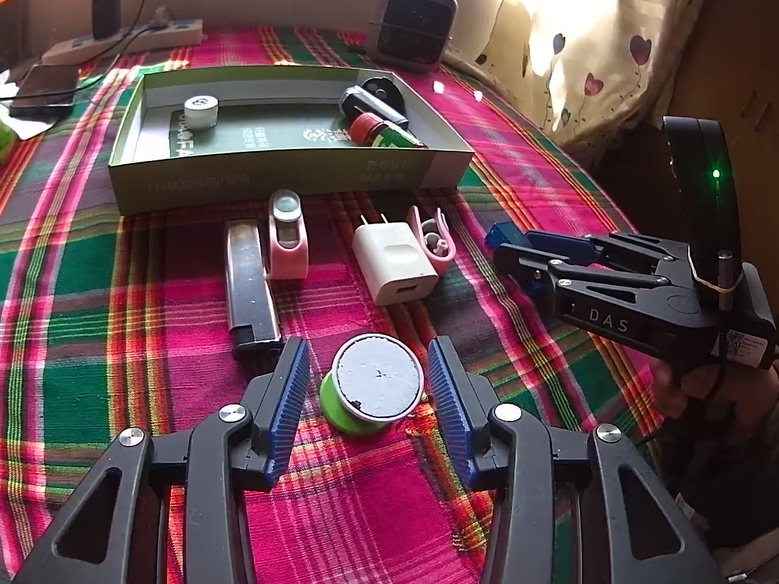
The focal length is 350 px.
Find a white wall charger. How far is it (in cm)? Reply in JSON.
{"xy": [396, 271], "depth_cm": 16.7}
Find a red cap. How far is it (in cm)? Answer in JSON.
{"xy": [365, 122], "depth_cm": 24.5}
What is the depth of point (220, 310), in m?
0.152
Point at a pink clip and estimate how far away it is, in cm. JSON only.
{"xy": [289, 260], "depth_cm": 16.1}
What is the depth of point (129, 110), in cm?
18.3
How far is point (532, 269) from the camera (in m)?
0.185
